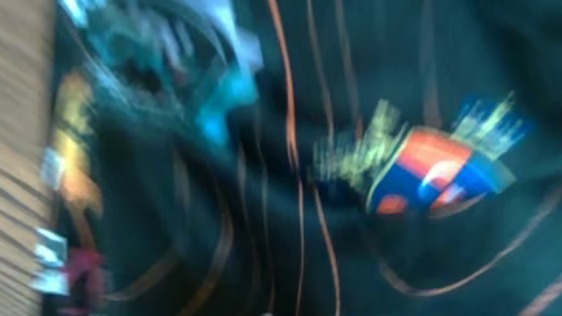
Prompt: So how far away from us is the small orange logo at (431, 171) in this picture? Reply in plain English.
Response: From the lens, the small orange logo at (431, 171) is about 18.0 centimetres away.

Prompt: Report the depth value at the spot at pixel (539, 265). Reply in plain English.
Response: Along the camera's viewing axis, the spot at pixel (539, 265) is 17.9 centimetres out.

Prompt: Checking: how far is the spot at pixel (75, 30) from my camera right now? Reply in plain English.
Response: The spot at pixel (75, 30) lies at roughly 18.4 centimetres from the camera.

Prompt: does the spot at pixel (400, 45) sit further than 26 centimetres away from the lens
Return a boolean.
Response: false

